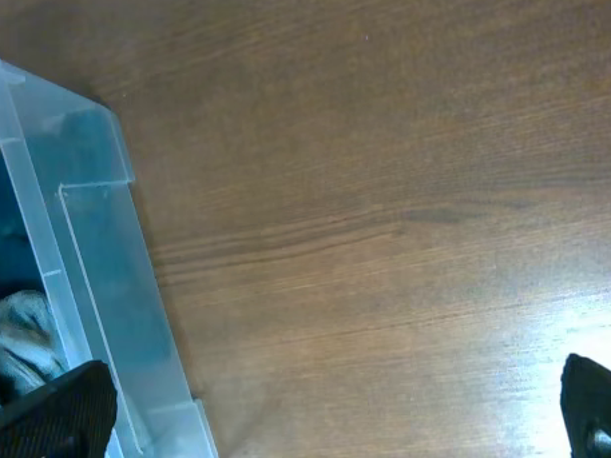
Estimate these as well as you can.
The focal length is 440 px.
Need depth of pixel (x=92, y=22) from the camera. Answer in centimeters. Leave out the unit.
38.8
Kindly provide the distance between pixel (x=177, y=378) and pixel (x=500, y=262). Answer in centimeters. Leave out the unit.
28.2
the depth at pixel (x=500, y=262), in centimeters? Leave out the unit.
33.1
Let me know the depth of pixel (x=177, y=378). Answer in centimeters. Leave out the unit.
37.2
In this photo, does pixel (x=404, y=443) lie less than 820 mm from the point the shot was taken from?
yep
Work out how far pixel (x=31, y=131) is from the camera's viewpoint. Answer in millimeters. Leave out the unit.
274
